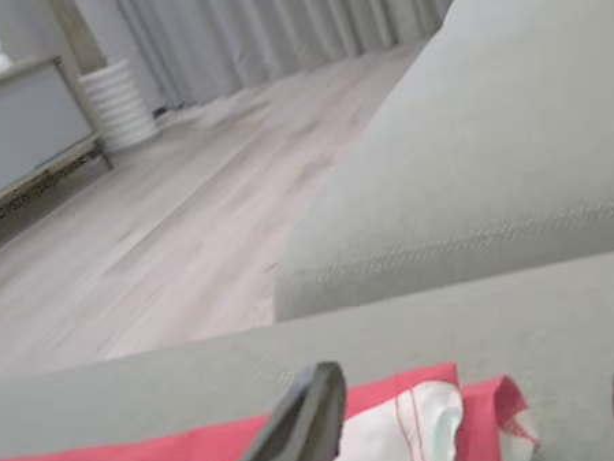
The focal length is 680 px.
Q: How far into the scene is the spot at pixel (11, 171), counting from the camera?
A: 108.6 in.
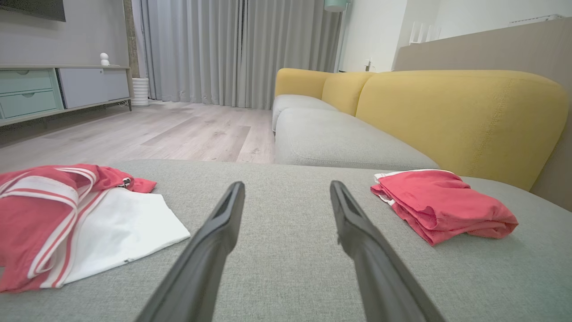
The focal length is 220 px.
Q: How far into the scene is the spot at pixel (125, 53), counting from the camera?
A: 111.6 in.
